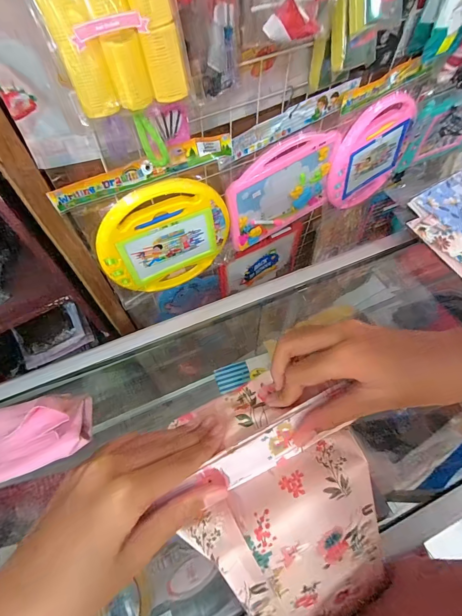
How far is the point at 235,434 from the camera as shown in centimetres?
22.6

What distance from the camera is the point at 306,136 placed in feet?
2.19

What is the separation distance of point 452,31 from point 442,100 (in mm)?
227

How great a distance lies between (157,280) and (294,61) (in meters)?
0.50

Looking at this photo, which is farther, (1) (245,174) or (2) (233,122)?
(1) (245,174)

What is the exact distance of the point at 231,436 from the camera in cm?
22.5

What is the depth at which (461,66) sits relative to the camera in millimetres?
678

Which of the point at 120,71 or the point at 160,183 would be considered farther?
the point at 160,183

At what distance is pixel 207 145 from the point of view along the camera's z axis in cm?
54.7

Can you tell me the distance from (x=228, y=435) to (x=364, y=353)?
11.0 cm

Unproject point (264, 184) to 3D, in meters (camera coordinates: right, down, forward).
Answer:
(0.074, -0.275, 0.703)

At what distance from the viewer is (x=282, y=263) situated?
101.7cm

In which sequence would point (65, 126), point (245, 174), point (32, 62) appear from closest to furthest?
point (32, 62)
point (65, 126)
point (245, 174)

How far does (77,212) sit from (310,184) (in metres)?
0.54

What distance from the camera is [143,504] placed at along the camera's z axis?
0.17 m

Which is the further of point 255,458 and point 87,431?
point 87,431

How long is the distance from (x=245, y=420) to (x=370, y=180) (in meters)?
0.87

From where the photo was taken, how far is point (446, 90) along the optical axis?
2.403 feet

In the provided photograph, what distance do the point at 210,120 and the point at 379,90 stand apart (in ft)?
1.30

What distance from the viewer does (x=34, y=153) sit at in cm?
43.7

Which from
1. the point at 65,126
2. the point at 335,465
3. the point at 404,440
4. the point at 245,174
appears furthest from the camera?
the point at 245,174

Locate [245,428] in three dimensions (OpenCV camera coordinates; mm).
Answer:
(10, 88, 230)

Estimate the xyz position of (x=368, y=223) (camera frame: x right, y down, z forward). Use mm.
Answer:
(498, -305, 1144)
